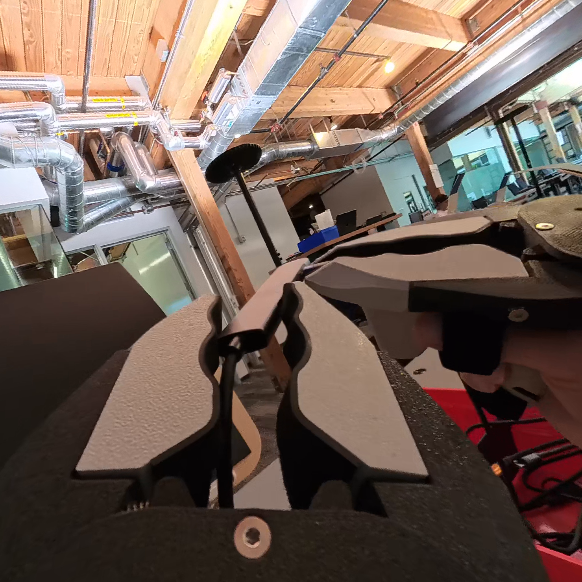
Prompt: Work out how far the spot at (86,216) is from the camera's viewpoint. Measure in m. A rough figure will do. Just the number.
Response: 3.19

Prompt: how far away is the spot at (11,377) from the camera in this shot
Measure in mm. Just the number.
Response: 362

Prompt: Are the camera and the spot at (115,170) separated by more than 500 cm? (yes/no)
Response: no

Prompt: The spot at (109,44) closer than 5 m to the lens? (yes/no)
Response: yes

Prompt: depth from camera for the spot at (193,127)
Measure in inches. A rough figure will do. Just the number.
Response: 125

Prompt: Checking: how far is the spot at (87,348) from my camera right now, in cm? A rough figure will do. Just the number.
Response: 43

